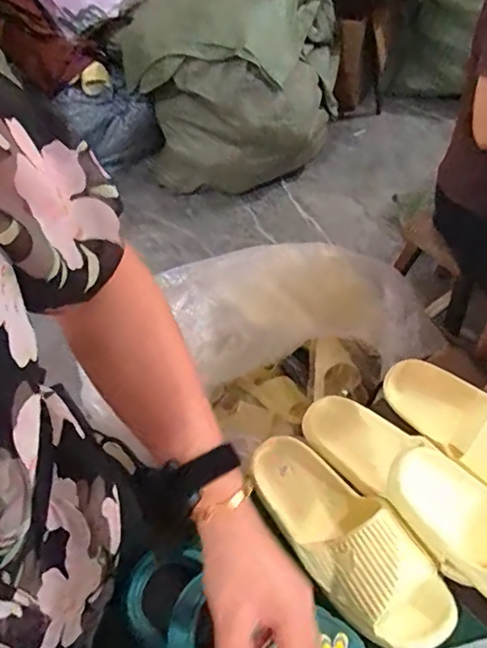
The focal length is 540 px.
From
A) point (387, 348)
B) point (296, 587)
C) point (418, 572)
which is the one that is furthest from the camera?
point (387, 348)

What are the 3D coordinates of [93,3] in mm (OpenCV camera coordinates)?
(-486, -1043, 1726)

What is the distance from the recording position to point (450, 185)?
1.018 metres

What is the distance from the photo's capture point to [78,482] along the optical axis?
474 mm

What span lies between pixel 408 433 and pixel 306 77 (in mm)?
1396

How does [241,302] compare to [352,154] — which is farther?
[352,154]

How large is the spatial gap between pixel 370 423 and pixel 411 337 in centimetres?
39.3

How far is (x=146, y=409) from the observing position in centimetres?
38.5

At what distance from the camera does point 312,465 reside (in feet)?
2.130

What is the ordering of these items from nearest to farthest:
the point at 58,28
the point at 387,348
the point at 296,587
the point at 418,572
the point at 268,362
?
the point at 296,587 → the point at 418,572 → the point at 387,348 → the point at 268,362 → the point at 58,28

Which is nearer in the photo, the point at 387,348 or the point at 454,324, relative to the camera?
the point at 387,348

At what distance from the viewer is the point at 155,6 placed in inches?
69.67

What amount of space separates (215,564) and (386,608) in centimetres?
24.9

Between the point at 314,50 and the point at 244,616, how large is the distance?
6.004 ft

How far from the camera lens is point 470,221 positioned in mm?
1032

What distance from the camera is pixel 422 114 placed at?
208.7cm

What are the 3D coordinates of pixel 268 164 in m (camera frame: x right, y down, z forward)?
(0.081, -0.521, 1.749)

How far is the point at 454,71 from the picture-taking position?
2007mm

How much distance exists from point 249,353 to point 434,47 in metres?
1.577

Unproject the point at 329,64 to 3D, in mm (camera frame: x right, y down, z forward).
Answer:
(295, -890, 1835)

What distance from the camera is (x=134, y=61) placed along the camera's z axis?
1.710 metres

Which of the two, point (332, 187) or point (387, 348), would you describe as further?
point (332, 187)

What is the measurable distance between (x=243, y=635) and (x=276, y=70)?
158.5 centimetres
